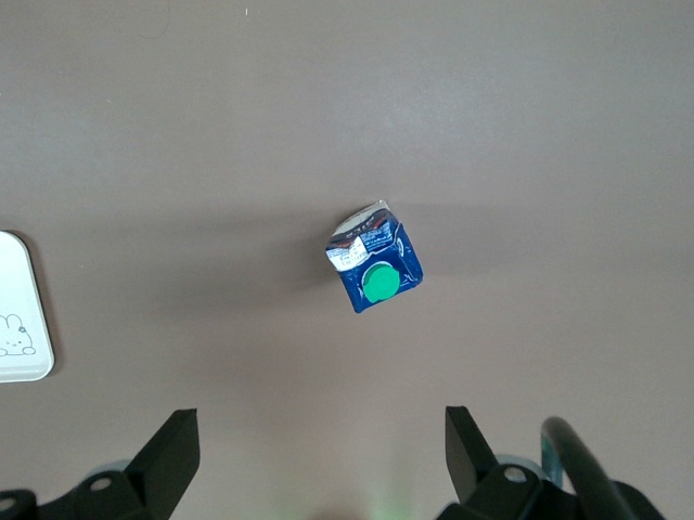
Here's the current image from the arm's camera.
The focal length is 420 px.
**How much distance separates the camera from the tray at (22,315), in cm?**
58.0 centimeters

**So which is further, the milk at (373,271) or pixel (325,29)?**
pixel (325,29)

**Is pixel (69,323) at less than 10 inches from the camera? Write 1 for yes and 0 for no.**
0

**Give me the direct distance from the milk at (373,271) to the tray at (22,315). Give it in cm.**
52.9 centimeters

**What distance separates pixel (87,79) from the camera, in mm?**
513 millimeters

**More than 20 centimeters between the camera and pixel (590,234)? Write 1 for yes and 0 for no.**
1

